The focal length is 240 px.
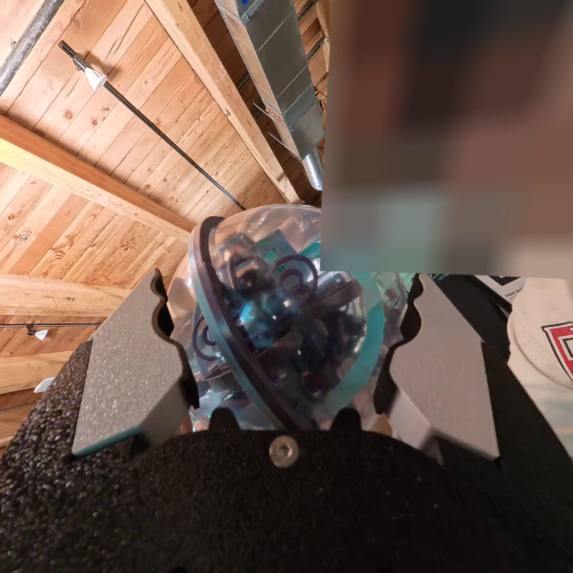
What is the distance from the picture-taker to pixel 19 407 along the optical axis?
348.4 centimetres

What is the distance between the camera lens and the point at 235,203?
10.928 feet

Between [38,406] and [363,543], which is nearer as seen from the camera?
[363,543]

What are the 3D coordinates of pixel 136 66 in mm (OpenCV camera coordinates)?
(-1070, -1571, 1718)

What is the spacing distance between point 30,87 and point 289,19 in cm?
162.4

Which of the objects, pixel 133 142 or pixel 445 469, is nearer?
pixel 445 469

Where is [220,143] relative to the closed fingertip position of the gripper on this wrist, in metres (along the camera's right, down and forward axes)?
(-0.703, -1.504, 2.392)

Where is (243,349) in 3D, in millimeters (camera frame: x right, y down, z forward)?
(-18, 27, 101)

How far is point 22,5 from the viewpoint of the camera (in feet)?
4.16

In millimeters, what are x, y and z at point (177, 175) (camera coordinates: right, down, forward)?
(-1135, -1159, 2500)

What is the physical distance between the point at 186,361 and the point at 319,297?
7.4 cm

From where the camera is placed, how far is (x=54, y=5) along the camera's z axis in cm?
101.8

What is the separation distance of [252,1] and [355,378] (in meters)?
1.85

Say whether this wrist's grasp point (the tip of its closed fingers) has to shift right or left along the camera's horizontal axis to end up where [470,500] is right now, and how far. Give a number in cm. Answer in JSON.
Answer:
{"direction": "right", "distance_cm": 3.4}

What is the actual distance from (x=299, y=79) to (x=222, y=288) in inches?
84.03

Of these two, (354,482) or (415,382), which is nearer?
(354,482)

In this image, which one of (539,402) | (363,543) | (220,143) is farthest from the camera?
(220,143)

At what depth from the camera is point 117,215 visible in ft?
7.83

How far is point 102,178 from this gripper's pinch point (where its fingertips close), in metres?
2.48

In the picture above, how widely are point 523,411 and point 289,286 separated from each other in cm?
9.4

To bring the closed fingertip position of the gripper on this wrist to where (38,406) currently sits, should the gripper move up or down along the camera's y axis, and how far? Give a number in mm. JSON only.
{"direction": "down", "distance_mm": 47}

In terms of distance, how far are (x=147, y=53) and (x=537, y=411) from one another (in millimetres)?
2579

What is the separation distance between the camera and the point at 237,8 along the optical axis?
119.7cm

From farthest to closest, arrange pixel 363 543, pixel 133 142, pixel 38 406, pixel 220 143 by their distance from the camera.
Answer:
pixel 220 143 → pixel 133 142 → pixel 38 406 → pixel 363 543

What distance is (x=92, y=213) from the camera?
2.22 m

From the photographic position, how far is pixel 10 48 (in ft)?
4.39

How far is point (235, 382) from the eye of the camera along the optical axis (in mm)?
111
